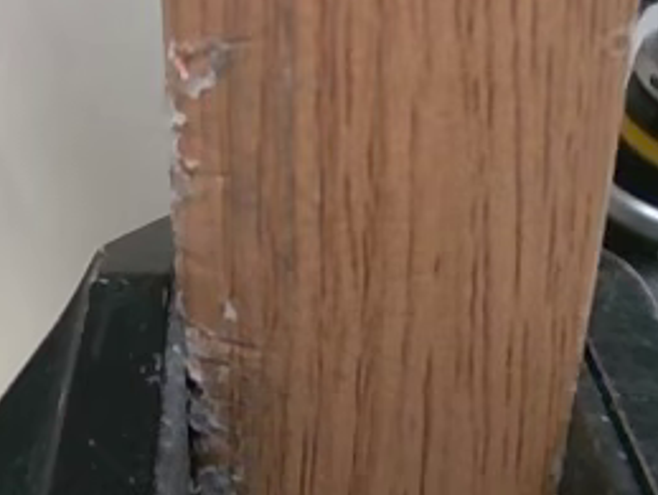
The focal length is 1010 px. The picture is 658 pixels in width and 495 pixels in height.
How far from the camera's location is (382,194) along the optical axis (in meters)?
0.062

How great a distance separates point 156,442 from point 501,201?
0.088 ft

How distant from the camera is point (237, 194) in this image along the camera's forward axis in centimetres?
6.2

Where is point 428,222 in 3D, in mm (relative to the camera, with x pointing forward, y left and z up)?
(63, -6, 2)

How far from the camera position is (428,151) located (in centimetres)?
6.1

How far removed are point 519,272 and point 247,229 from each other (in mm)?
17

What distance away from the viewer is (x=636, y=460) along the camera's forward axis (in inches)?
2.62

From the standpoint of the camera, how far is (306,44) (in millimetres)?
59

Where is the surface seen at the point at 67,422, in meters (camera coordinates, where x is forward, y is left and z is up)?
(0.067, 0.018, -0.012)

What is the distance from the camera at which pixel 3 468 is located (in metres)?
0.064

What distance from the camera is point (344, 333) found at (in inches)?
2.61

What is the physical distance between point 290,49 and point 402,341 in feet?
0.068

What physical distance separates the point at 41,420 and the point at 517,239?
34 millimetres

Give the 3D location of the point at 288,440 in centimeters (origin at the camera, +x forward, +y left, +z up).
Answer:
(7.0, 0.3, -1.3)

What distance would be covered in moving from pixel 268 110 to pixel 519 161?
0.016 m

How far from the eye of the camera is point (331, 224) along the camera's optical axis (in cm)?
6.3

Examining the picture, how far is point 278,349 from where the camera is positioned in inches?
2.64

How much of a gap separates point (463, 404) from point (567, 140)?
19mm
